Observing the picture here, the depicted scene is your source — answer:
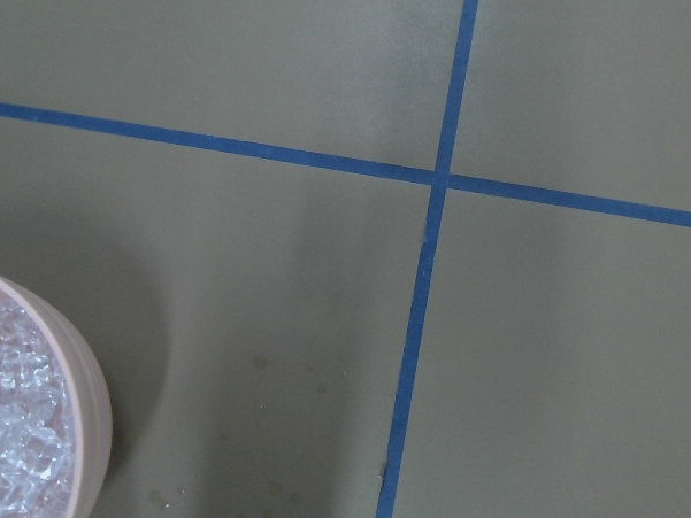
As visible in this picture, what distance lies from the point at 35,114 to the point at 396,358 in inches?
12.10

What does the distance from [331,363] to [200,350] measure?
0.286 feet

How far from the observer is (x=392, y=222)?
0.355 meters

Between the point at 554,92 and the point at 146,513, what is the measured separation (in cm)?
38.7

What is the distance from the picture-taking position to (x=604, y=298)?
0.341m

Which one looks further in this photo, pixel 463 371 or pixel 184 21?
pixel 184 21

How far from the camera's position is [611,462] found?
12.96 inches

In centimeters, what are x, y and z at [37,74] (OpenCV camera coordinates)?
(-22.3, -13.4, 38.4)

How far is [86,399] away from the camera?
27.1cm

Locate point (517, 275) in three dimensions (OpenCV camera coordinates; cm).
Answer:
(11.3, 1.1, 34.6)

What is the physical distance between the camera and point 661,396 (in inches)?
13.06

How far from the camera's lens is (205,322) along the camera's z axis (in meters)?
0.356

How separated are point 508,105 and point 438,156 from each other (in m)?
0.060

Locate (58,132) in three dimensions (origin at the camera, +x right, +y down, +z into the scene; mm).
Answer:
(-204, -90, 378)

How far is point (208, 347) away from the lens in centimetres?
35.3

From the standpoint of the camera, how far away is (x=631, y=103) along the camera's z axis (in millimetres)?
354

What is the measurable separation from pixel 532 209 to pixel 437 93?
0.102m

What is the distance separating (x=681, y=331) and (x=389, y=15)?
0.942ft

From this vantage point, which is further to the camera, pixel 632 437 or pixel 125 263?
pixel 125 263

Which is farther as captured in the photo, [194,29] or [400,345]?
[194,29]

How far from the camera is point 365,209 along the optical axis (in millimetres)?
358
